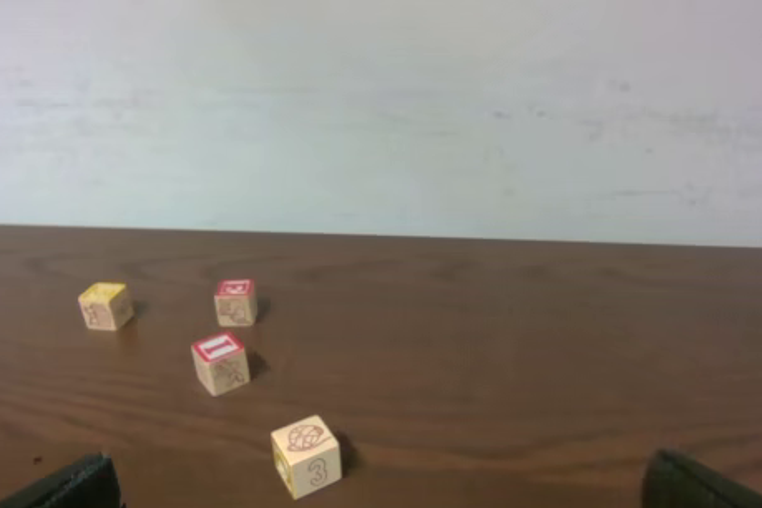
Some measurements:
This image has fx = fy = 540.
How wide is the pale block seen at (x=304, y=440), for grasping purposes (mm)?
37 millimeters

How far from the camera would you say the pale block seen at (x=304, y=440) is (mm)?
304 millimeters

